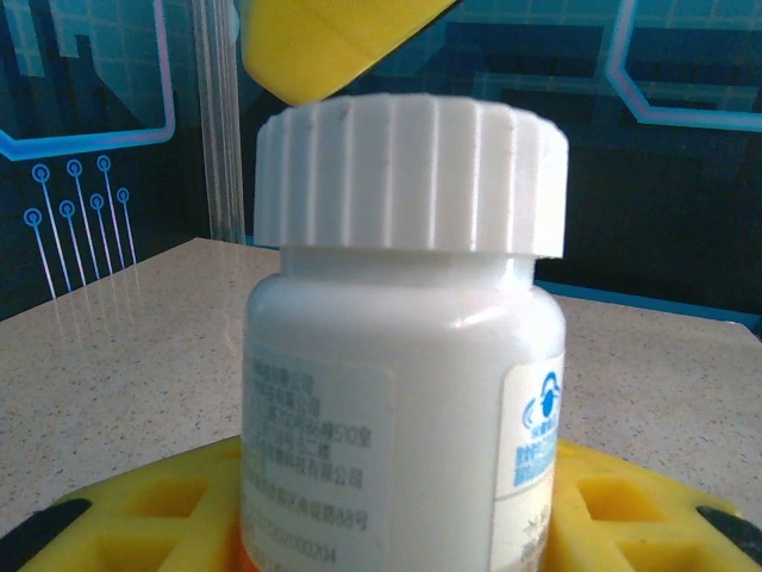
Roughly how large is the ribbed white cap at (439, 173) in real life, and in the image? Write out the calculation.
Real size ≈ 3.9 cm
Opposite edges: (256, 166), (566, 179)
Size in pixels = √((566 - 256)² + (179 - 166)²) = 310 px
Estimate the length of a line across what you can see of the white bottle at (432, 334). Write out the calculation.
Real size ≈ 3.9 cm
Opposite edges: (246, 331), (563, 337)
Size in pixels = √((563 - 246)² + (337 - 331)²) = 317 px
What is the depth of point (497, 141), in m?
0.047
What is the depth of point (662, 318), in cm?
51.3
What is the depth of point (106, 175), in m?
0.514
